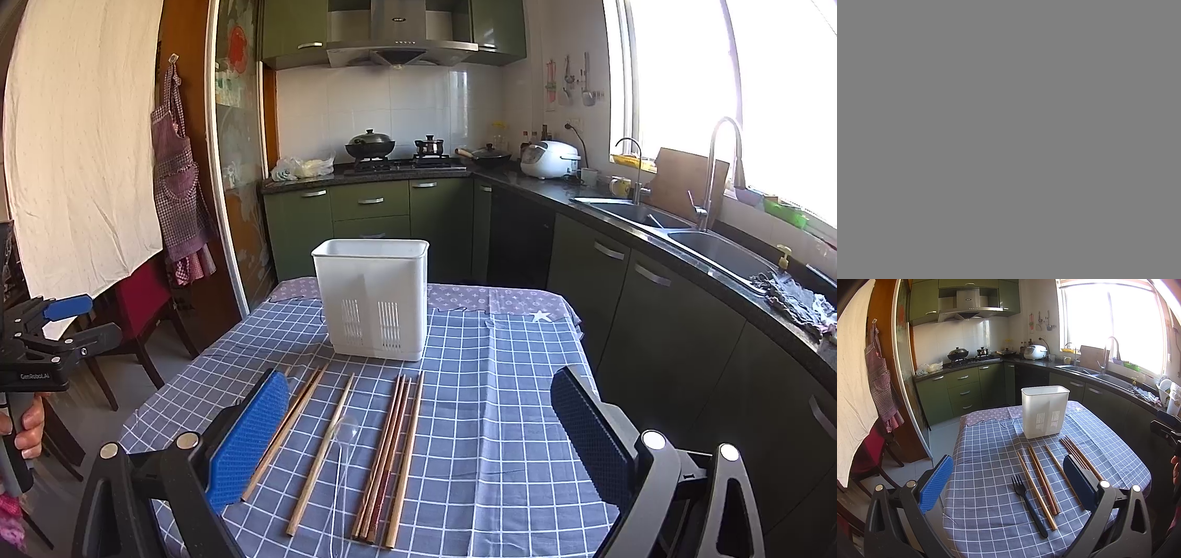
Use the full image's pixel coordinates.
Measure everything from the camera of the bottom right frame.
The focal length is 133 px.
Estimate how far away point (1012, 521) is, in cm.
20.9
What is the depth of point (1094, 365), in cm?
113.7
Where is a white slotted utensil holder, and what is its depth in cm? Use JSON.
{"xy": [1044, 412], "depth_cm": 38.3}
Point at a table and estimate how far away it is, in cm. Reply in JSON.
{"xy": [983, 442], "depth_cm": 43.1}
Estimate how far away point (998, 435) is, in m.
0.456
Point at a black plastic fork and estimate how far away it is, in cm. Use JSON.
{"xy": [1029, 506], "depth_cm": 23.5}
